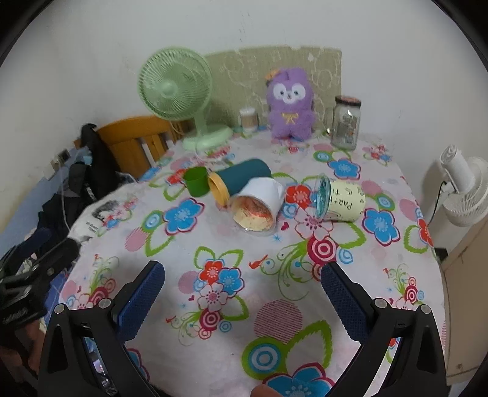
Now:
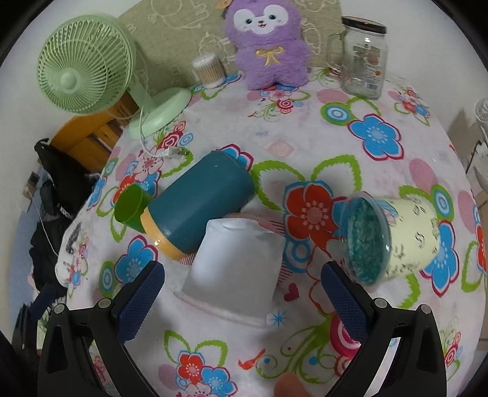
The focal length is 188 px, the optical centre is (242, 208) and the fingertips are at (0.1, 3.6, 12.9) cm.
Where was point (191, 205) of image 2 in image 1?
[240, 174]
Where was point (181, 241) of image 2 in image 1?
[231, 189]
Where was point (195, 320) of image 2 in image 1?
[224, 238]
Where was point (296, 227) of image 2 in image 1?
[289, 200]
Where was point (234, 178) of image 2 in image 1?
[263, 168]
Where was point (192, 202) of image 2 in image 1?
[241, 174]
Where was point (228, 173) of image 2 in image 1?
[261, 166]
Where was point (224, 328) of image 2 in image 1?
[244, 242]
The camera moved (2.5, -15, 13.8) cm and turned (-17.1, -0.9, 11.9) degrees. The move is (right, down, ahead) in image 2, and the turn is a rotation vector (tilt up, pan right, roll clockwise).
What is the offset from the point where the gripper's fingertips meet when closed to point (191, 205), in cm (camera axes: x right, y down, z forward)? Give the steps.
In image 1: (240, 174)
Lens distortion: small
Corrected for the turn = (240, 174) rotated by (17.1, 0.9, -11.9) degrees = (229, 112)
Disparity in y = 112 − 205 = -93 px
Pixels from centre = 112 − 208 = -96 px
Depth = (focal length × move down − pixels from centre × move ahead) ÷ disparity = (188 × (-15) − (-96) × 13.8) ÷ (-93) = (-2820 − (-1324.8)) ÷ (-93) = -1495.2 ÷ (-93) = 16.1 cm
Right of the camera = (x − centre x) × depth ÷ focal length = (191 − 242) × 16.1 ÷ 188 = -4.4 cm
Down from the camera = (y − centre y) × depth ÷ focal length = (205 − 208) × 16.1 ÷ 188 = -0.3 cm
Offset = (right, down, depth) − fingertips = (-4.4, -0.3, 16.1) − (0.1, 3.6, 12.9) = (-4.5, -3.9, 3.2) cm
If I closed now, would that point be between the fingertips? no
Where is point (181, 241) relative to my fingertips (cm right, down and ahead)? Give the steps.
In image 1: (231, 189)
Lens distortion: small
Corrected for the turn = (231, 189) rotated by (17.1, 0.9, -11.9) degrees = (223, 132)
Disparity in y = 132 − 241 = -109 px
Pixels from centre = 132 − 208 = -76 px
Depth = (focal length × move down − pixels from centre × move ahead) ÷ disparity = (188 × (-15) − (-76) × 13.8) ÷ (-109) = (-2820 − (-1048.8)) ÷ (-109) = -1771.2 ÷ (-109) = 16.2 cm
Right of the camera ≈ -5.5 cm
Down from the camera ≈ 2.9 cm
Offset = (right, down, depth) − fingertips = (-5.5, 2.9, 16.2) − (0.1, 3.6, 12.9) = (-5.6, -0.7, 3.3) cm
If I closed now, would that point be between the fingertips? no
